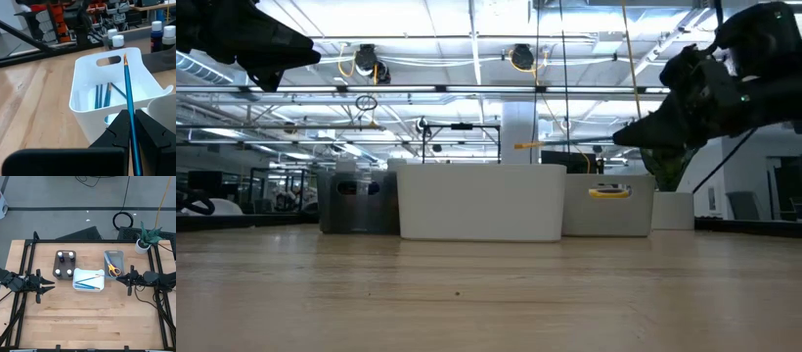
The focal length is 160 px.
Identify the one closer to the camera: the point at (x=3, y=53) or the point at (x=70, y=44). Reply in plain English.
Of the point at (x=3, y=53) and the point at (x=70, y=44), the shallower in depth is the point at (x=70, y=44).
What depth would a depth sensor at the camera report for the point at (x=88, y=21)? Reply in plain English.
The depth at the point at (x=88, y=21) is 624 mm.
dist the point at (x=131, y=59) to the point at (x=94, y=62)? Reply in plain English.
Measured in 3D, the distance from the point at (x=131, y=59) to the point at (x=94, y=62) is 84 mm.
